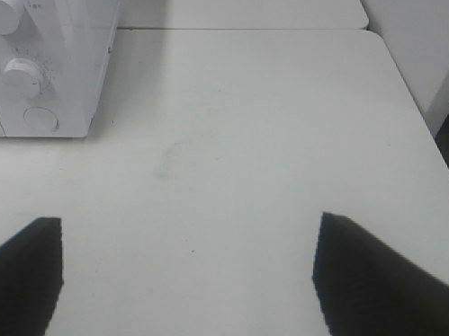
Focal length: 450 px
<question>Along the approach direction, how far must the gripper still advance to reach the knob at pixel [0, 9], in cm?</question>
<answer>That'd be 28.8 centimetres.</answer>
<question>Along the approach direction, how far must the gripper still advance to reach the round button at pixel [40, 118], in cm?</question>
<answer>That'd be 36.0 centimetres.</answer>
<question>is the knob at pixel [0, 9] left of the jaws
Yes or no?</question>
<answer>yes</answer>
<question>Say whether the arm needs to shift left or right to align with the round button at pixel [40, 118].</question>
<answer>I'd say left.</answer>
